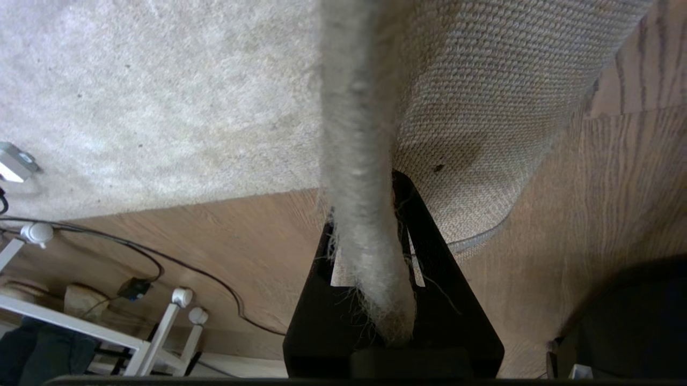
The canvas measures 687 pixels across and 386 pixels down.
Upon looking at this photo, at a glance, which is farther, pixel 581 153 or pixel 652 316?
pixel 652 316

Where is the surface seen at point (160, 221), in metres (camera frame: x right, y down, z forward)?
(-0.354, 0.045, 0.664)

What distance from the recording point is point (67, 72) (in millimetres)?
382

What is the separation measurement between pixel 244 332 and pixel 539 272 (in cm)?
104.2

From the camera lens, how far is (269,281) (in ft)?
2.679

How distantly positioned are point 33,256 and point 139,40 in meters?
1.021

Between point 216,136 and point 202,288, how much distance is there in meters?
0.649

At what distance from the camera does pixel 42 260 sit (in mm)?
1016

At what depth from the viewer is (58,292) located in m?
1.299

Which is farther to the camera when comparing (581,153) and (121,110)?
(121,110)

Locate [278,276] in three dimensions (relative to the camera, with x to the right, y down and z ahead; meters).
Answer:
(-0.149, 0.177, 0.783)

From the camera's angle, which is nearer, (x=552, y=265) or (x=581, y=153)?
(x=581, y=153)

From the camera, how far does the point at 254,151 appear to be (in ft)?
1.448

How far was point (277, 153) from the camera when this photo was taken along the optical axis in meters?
0.435

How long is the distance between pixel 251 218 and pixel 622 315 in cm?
59.7

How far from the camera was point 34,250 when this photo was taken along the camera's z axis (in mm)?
950

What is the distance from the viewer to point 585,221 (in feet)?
1.484

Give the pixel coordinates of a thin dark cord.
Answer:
(184, 265)
